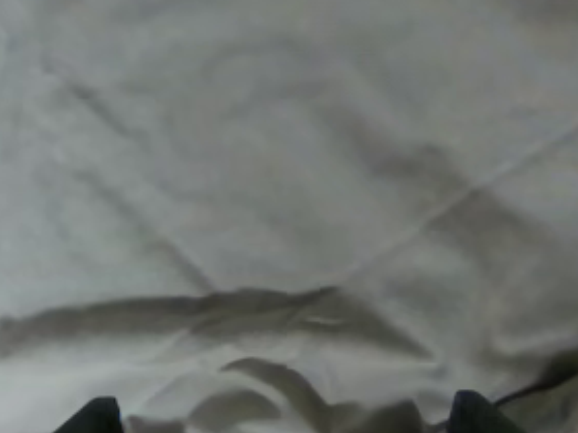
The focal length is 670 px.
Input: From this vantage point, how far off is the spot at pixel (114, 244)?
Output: ~0.219 meters
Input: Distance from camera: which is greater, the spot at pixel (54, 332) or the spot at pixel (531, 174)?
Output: the spot at pixel (54, 332)
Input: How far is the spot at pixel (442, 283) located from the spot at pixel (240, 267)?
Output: ~0.061 meters
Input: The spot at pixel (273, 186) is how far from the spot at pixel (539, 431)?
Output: ~0.100 meters
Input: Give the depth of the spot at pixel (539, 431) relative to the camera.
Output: ~0.183 meters
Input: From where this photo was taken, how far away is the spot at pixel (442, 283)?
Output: ~0.190 meters
